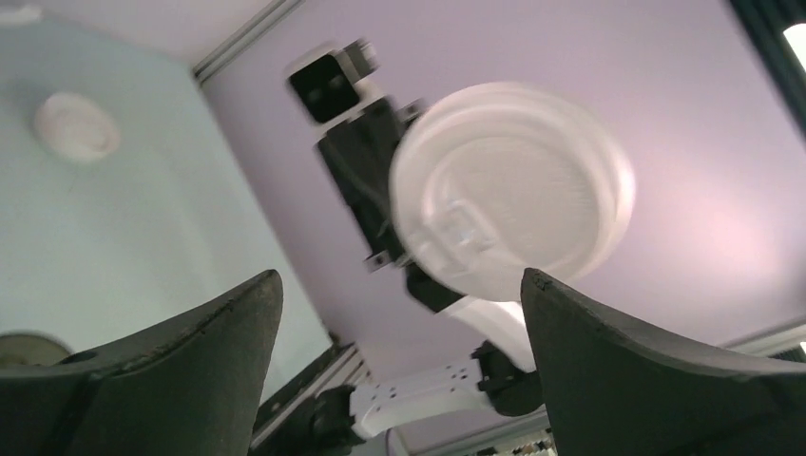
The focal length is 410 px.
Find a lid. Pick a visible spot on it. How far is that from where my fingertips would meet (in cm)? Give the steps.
Where the fingertips would meet: pixel (400, 278), depth: about 14.9 cm
Lid: pixel (513, 180), depth: about 14.4 cm
Ahead = object depth - fingertip depth = 14.4 - 14.9 = -0.5 cm
Right of the fingertips: about 4.0 cm
Down from the fingertips: about -3.5 cm
Straight-line distance = sqrt(ahead^2 + right^2 + down^2) = sqrt((-0.5)^2 + 4.0^2 + (-3.5)^2) = 5.3 cm
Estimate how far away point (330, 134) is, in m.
0.263
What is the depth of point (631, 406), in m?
0.077
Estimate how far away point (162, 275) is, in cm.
59.8
